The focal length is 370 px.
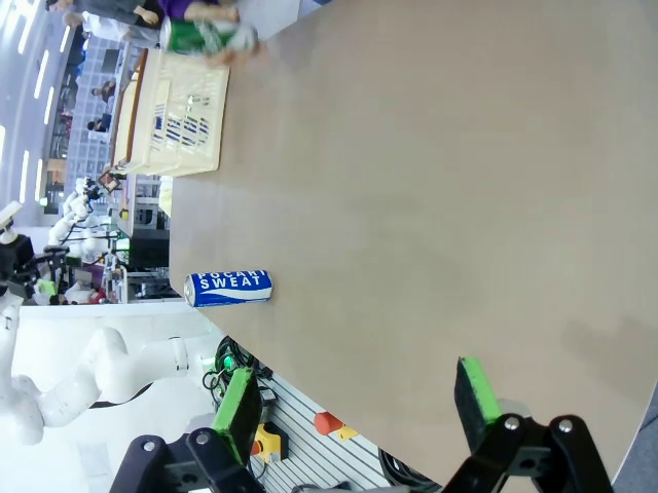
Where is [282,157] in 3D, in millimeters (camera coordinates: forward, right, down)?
(542, -58, -150)

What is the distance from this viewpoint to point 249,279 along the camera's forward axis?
52.8cm

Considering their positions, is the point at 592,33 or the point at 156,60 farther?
the point at 156,60

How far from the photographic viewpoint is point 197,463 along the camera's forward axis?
0.085 m

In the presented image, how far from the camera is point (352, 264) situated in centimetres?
41.6

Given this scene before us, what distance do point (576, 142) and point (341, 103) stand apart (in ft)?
0.943

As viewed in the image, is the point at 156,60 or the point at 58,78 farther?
the point at 58,78

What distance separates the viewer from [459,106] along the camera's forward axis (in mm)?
294

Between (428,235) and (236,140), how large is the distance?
0.483m

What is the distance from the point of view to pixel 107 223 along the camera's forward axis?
113.26 inches

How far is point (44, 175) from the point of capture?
3467 mm

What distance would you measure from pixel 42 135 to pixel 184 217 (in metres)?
3.978

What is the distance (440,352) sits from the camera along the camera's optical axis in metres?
0.317

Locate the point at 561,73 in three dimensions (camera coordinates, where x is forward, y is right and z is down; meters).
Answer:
(0.211, 0.177, -0.136)

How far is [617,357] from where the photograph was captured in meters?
0.185

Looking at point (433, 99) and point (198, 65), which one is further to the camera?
point (198, 65)

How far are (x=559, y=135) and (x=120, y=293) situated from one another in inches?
102.66

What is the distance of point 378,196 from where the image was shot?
1.251 feet

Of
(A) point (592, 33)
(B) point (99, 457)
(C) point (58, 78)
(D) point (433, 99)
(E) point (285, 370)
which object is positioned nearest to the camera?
(A) point (592, 33)

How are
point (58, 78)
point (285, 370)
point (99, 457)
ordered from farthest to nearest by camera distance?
point (58, 78) > point (99, 457) > point (285, 370)

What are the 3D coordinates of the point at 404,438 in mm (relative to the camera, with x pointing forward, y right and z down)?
(346, 85, 183)

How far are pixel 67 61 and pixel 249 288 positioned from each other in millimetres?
4791

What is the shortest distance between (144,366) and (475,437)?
860mm
